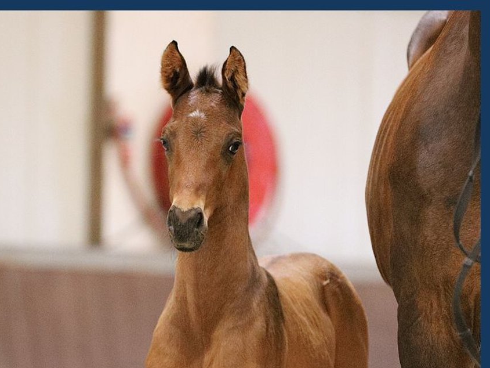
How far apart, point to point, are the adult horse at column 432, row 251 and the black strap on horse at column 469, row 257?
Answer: 0.3 feet.
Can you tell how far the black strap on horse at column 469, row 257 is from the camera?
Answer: 11.0 feet.
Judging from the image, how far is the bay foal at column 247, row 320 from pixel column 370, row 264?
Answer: 1.7 feet.
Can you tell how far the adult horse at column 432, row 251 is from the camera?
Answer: 11.1 feet.
